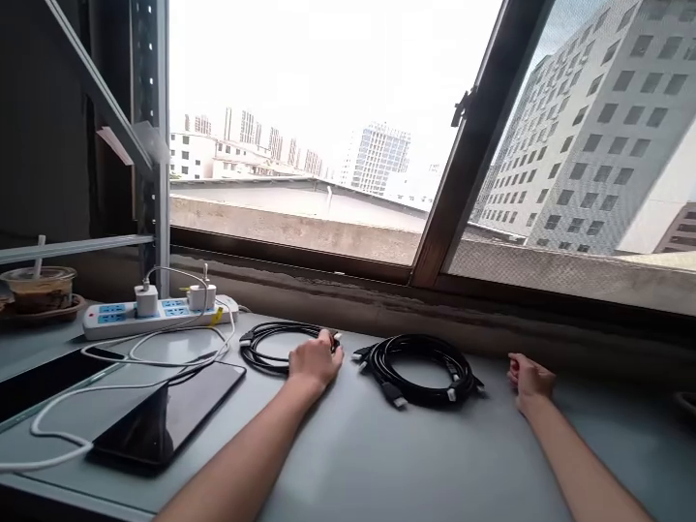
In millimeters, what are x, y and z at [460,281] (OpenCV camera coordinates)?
(224, 54, 610)

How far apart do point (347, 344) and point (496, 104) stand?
0.570 meters

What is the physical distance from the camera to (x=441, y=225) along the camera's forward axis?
565mm

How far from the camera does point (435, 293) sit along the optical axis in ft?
1.999

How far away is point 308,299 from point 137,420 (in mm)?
373

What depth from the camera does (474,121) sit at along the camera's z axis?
50.5 cm

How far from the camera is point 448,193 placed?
1.792 ft

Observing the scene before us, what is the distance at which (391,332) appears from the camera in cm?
59.2

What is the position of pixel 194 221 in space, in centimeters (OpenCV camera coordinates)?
(-119.7, -41.1, 235.0)

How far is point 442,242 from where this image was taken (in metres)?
0.576

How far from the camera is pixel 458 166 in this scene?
530mm

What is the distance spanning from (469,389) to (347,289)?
11.99 inches

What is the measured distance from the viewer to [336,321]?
61.3 cm

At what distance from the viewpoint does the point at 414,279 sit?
605mm

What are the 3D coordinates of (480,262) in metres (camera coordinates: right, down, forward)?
(0.926, 0.015, 2.150)
